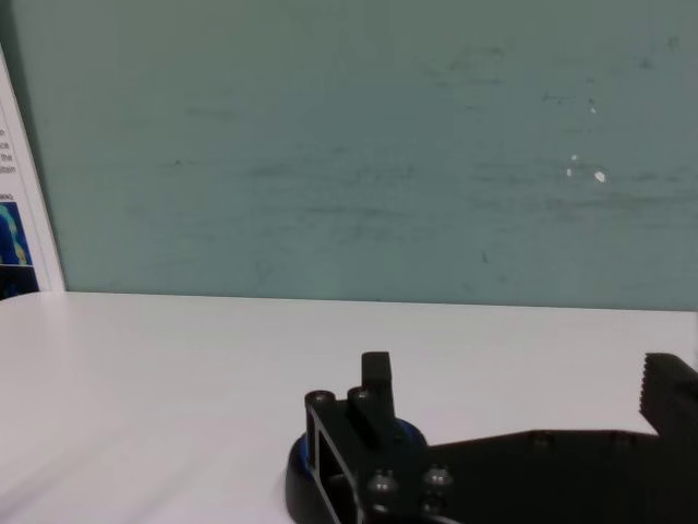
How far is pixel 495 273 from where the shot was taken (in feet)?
2.169

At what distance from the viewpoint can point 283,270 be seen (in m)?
0.747

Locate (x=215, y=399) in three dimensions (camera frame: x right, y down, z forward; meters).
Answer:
(-0.115, 0.102, 0.530)

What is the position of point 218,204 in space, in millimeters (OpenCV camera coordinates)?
(-159, -75, 750)

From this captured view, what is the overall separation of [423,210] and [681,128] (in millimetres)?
239

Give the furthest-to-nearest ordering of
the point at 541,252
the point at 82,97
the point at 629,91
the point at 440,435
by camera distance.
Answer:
1. the point at 82,97
2. the point at 541,252
3. the point at 629,91
4. the point at 440,435

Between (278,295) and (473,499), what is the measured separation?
0.660 meters

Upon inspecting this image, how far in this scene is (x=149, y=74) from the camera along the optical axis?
727 millimetres

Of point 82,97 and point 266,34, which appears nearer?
point 266,34

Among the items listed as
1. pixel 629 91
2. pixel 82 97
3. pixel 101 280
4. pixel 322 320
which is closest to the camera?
pixel 629 91

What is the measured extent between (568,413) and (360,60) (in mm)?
382

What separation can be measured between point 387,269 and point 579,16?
11.71 inches

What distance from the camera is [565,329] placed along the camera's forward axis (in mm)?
596

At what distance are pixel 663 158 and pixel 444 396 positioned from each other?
28.9cm

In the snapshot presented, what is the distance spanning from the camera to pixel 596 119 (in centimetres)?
58.7

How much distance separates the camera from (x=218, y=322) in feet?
2.318

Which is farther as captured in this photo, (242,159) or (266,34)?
(242,159)

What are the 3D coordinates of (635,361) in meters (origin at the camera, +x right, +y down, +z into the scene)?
(0.217, 0.071, 0.523)

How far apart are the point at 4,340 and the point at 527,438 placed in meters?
0.727

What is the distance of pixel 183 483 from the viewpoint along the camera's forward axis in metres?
0.420

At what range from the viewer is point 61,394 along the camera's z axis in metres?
0.569

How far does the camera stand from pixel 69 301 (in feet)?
2.746

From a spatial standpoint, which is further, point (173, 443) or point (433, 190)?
point (433, 190)
